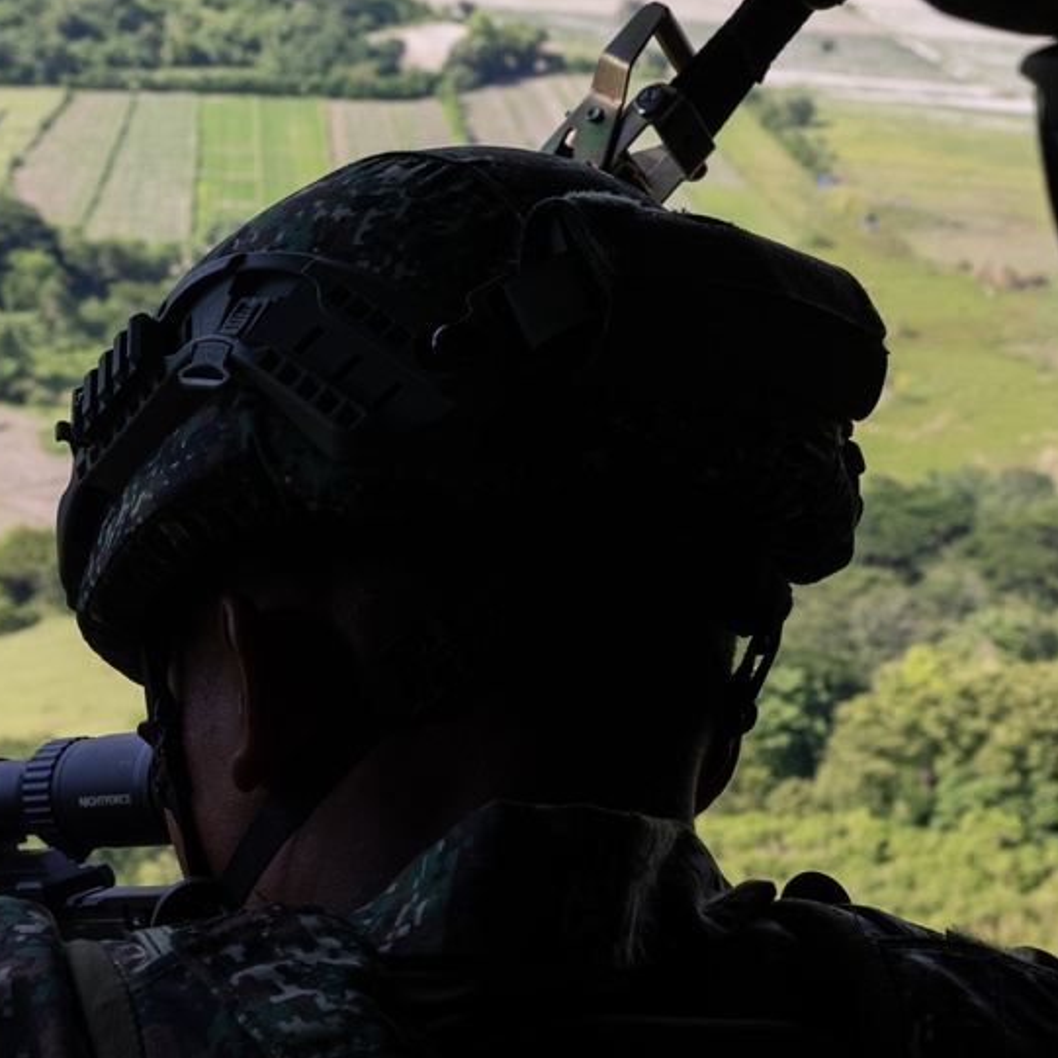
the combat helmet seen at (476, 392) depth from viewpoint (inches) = 40.6
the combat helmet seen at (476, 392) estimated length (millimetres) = 270
